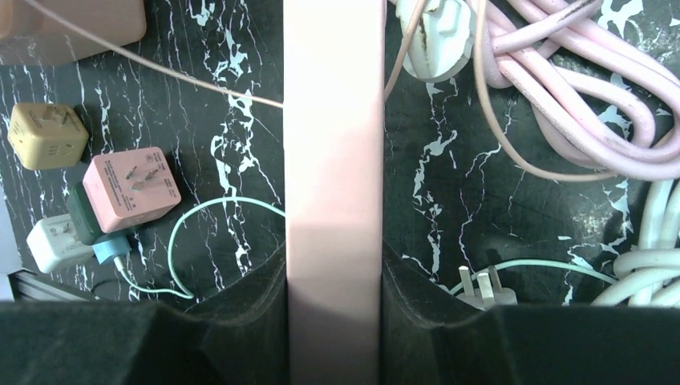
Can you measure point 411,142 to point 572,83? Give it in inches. 3.5 in
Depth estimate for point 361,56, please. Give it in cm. 9.1 cm
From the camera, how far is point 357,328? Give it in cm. 10.0 cm
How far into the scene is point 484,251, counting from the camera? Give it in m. 0.213 m
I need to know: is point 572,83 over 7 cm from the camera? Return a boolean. true
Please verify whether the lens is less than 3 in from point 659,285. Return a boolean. false
